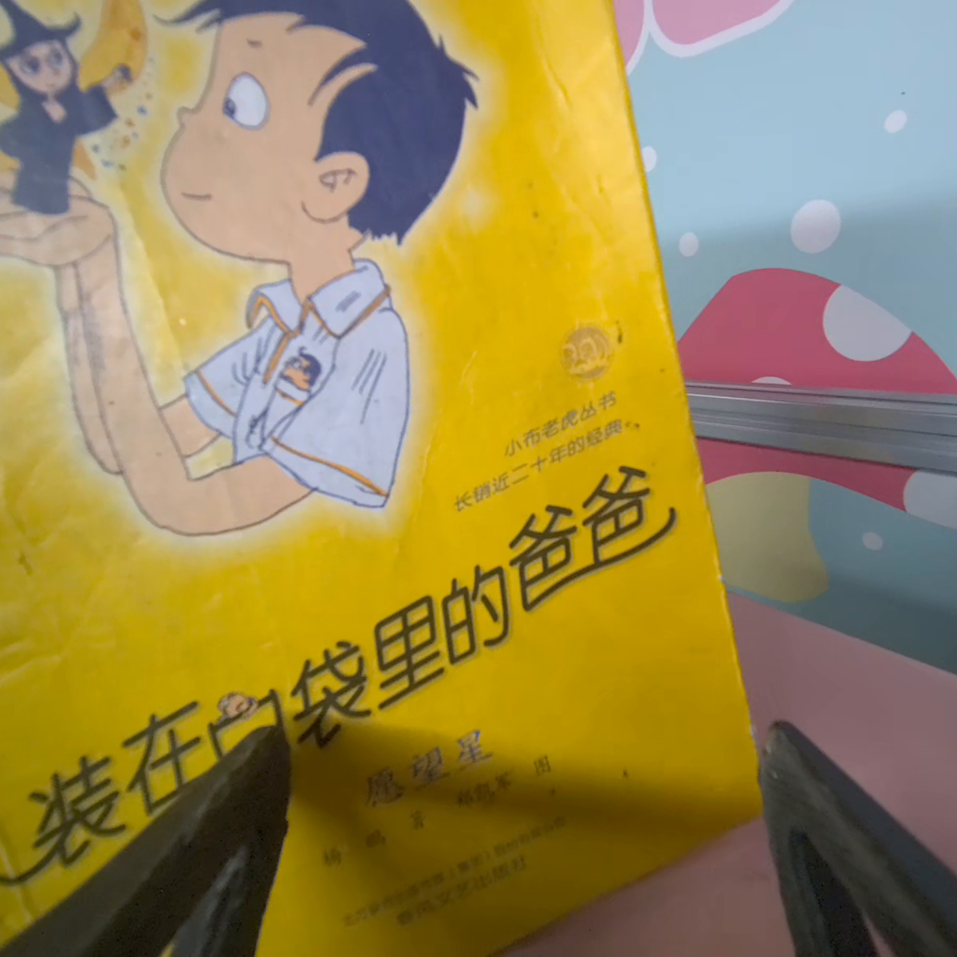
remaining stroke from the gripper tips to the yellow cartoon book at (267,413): 0.021 m
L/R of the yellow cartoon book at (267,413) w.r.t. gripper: Left
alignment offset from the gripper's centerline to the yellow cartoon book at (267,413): Left by 0.041 m and up by 0.054 m
